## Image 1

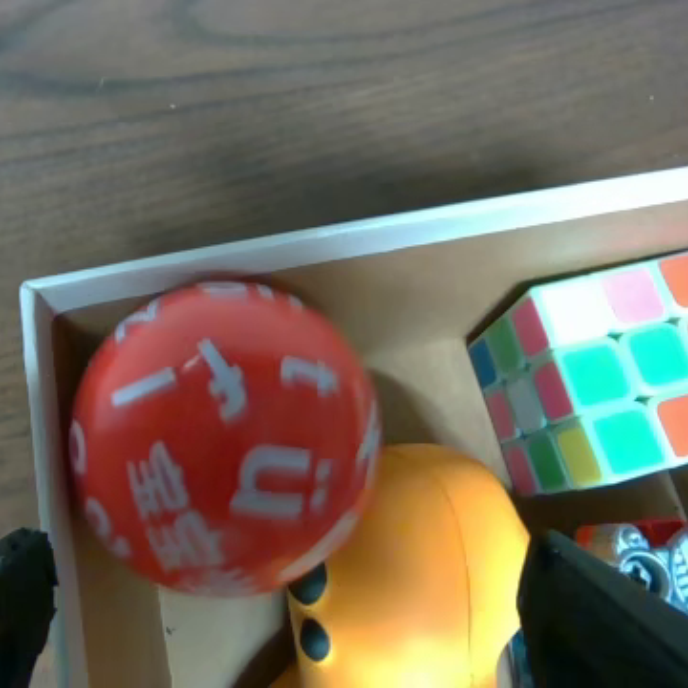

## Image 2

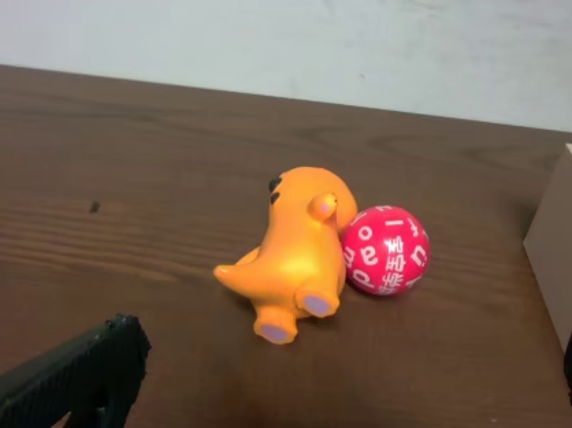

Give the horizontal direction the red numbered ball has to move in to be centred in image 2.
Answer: left
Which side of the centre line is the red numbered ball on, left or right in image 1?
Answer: left
